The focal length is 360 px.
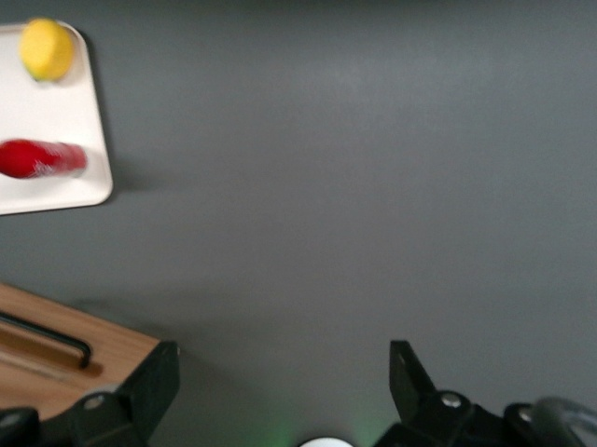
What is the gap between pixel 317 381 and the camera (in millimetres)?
638

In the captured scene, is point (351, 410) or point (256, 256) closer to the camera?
point (256, 256)

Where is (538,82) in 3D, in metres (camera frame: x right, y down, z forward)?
(0.385, -0.232, 0.581)

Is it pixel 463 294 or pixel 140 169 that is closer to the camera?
pixel 140 169

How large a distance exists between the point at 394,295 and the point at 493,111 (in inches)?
13.69

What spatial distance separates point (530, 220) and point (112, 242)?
0.703m

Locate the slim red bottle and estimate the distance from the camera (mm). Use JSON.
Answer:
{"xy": [43, 159], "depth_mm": 447}

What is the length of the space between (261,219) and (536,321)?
0.528 m

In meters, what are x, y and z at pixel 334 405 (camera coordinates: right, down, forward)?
(0.057, 0.330, 0.648)

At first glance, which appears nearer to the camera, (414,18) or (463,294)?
(414,18)

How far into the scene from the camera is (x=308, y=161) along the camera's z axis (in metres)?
0.578

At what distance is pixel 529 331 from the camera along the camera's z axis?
0.648 meters

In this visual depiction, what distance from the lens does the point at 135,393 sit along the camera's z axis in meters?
0.108

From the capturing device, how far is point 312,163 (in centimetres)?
57.9

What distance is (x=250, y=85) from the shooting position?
555mm

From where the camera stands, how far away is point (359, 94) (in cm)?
56.7

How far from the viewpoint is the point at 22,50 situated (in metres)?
0.491

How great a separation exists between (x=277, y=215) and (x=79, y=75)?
367 millimetres
